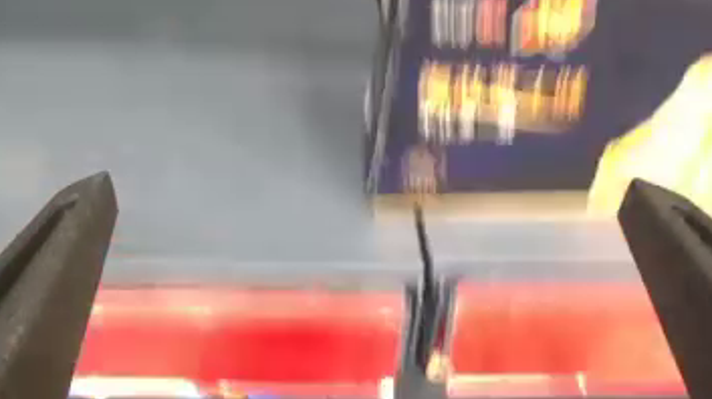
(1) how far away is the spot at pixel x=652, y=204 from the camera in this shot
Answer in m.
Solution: 0.116
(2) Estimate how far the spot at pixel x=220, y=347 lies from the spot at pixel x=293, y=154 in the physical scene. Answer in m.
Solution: 0.091
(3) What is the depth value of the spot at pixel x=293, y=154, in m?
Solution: 0.294
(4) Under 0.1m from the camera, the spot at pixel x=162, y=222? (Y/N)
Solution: N
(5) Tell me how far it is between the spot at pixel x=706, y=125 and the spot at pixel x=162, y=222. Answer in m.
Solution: 0.216
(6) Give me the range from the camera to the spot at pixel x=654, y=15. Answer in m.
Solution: 0.225
